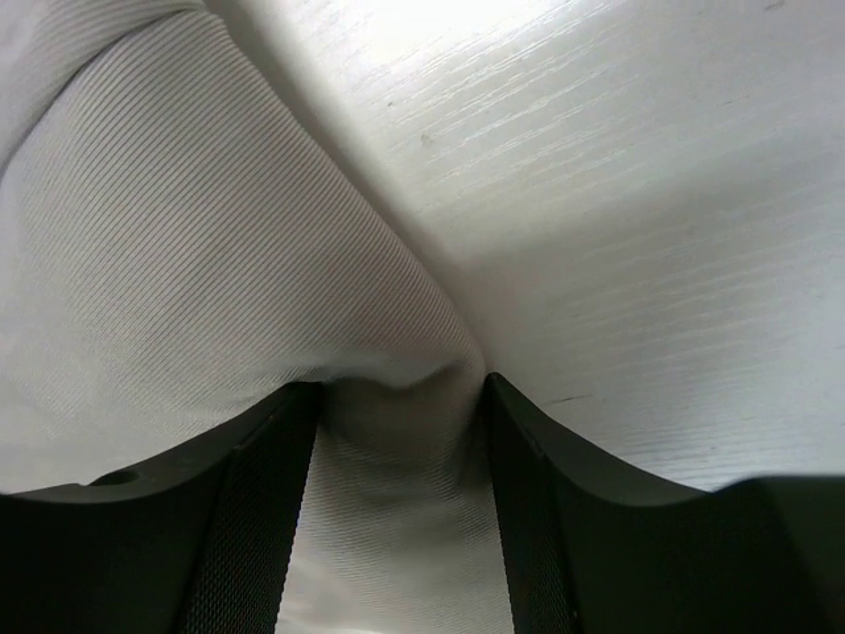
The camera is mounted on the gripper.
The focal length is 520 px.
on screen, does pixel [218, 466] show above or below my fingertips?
Below
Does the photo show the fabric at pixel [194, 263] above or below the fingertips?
Above
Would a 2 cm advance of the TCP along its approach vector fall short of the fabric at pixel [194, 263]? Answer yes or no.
No
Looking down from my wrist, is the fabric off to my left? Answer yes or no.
Yes
